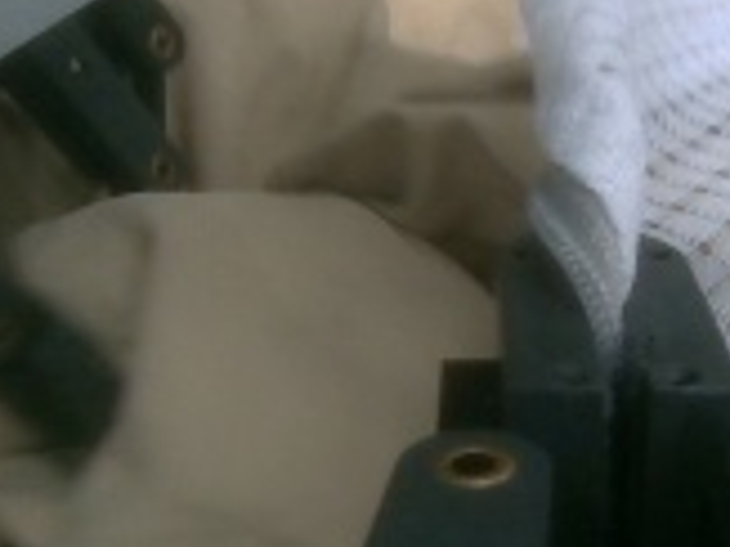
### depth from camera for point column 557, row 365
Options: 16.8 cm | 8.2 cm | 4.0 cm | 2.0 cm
8.2 cm

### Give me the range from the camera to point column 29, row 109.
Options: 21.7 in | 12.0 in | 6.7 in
6.7 in

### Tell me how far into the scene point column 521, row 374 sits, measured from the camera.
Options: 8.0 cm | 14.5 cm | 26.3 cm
8.0 cm

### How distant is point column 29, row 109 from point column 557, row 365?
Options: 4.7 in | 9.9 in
4.7 in

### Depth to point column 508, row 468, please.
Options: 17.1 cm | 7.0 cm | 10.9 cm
7.0 cm

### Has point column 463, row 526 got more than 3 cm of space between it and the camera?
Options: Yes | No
Yes

